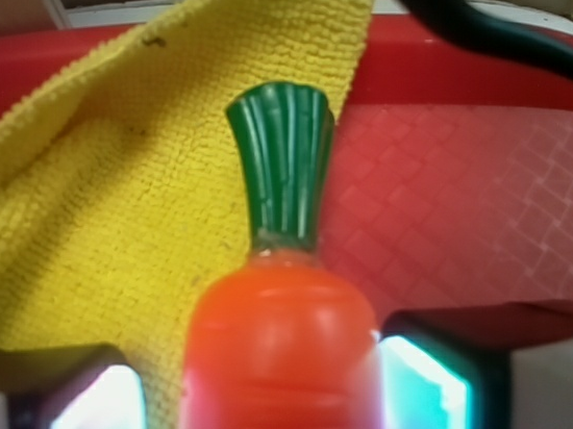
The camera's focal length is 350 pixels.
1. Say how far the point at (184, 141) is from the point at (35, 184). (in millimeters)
about 33 mm
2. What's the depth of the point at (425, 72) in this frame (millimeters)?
about 92 mm
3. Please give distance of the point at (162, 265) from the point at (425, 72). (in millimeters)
about 82 mm
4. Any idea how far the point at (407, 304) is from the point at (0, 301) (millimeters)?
about 86 mm
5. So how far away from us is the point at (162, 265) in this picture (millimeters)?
about 71 mm
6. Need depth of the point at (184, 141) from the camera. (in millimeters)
about 79 mm
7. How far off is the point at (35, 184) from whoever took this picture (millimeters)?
about 66 mm
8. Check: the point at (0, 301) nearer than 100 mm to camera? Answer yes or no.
yes
